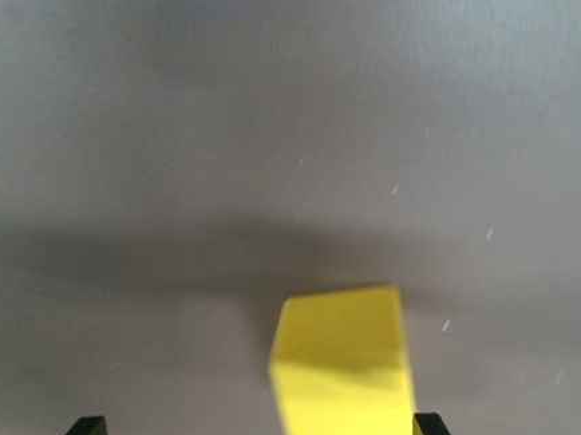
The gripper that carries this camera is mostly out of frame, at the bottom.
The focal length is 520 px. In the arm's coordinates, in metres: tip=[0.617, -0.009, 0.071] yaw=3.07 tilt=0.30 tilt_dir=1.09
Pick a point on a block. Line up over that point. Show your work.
Block: at (340, 371)
Going straight down, the gripper lands at: (277, 354)
Offset right in the image ~ 0.024 m
Offset up in the image ~ -0.002 m
Image right, in the arm's axes = (cos(yaw), sin(yaw)) = (cos(3.07), sin(3.07)) = (-0.997, 0.072)
Image up, in the arm's axes = (-sin(yaw), cos(yaw)) = (-0.072, -0.997)
Move = offset right * image right + offset up * image up = 0.024 * (-0.997, 0.072) + (-0.002) * (-0.072, -0.997) = (-0.024, 0.004) m
Target = tip + move = (0.617, -0.009) + (-0.024, 0.004) = (0.593, -0.005) m
Length of the move = sqrt((-0.024)**2 + 0.004**2) = 0.024 m
Lined up before moving (within 0.02 m)? 0.024 >= 0.02, so no
